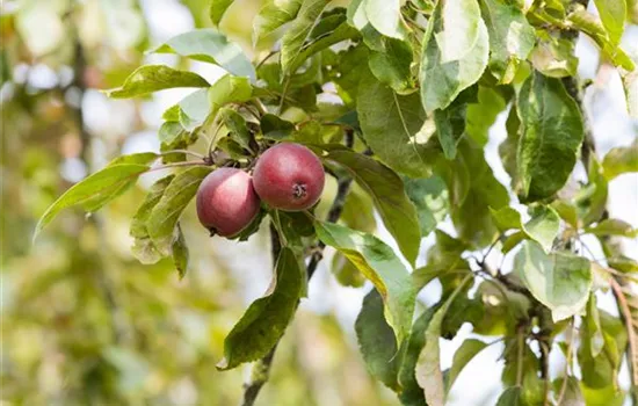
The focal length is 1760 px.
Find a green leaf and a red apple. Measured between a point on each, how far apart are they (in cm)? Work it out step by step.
Green leaf: at (546, 136), depth: about 104.8 cm
Red apple: at (289, 178), depth: about 96.4 cm
Offset in the image plane: about 15.4 cm
Depth offset = 104.8 - 96.4 = 8.4 cm
Distance = sqrt(offset in the image plane^2 + depth offset^2) = sqrt(15.4^2 + 8.4^2) = 17.5 cm
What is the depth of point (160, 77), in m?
1.047
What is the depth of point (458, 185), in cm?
113.8
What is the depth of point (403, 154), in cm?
102.8
